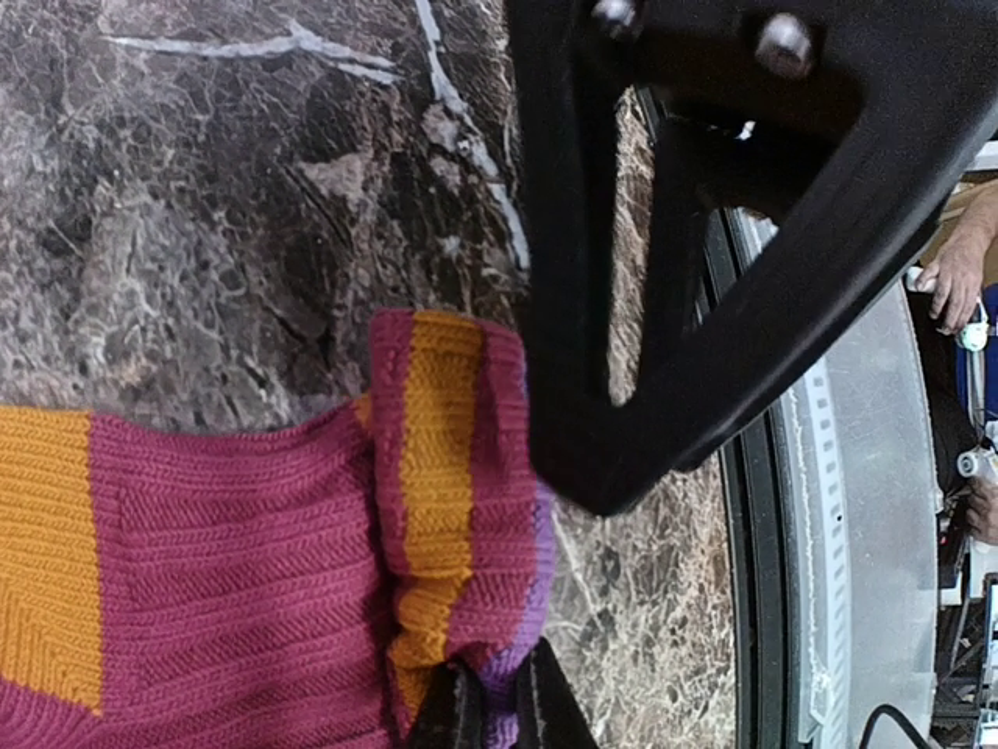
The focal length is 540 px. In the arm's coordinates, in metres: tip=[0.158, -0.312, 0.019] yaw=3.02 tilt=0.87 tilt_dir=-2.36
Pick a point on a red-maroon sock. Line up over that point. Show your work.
Red-maroon sock: pixel (234, 578)
Going straight down, the gripper lands at: (466, 647)
Error right in the picture: about -0.046 m
Error up in the picture: about 0.017 m
Picture right, in the arm's axes = (cos(yaw), sin(yaw)) = (cos(3.02), sin(3.02)) = (-0.993, 0.121)
Picture up, in the arm's axes = (-sin(yaw), cos(yaw)) = (-0.121, -0.993)
Move = error right * picture right + error up * picture up = -0.046 * (-0.993, 0.121) + 0.017 * (-0.121, -0.993) = (0.044, -0.022) m
New position = tip + move = (0.158, -0.312) + (0.044, -0.022) = (0.202, -0.334) m
Distance to move = sqrt(0.044^2 + (-0.022)^2) = 0.049 m
Lined up before the move (within 0.02 m)? 0.049 >= 0.02, so no
